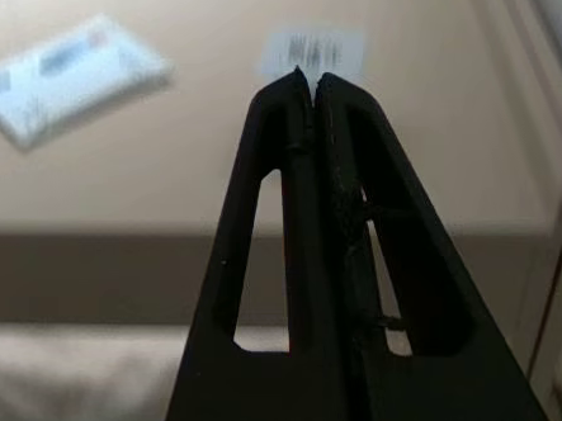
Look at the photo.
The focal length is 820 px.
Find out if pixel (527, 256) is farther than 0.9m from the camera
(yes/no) no
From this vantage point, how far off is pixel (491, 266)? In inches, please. 19.0in
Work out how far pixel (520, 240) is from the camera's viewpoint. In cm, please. 46.7cm
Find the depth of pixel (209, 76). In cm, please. 57.8cm
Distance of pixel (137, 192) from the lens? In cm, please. 48.6cm
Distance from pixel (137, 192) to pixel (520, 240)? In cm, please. 22.1cm
